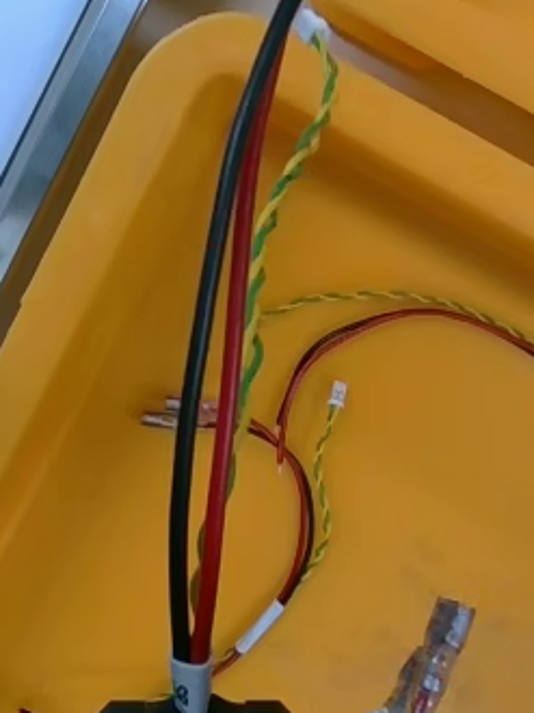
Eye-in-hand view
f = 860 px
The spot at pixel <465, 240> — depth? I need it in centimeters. 27.6 cm
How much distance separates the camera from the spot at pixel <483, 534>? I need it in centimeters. 29.7 cm
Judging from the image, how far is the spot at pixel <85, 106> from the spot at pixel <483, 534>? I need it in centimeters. 19.1 cm
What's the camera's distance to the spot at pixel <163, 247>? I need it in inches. 11.0 in
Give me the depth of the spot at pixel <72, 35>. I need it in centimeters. 26.7 cm
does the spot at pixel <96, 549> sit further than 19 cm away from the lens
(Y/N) Y
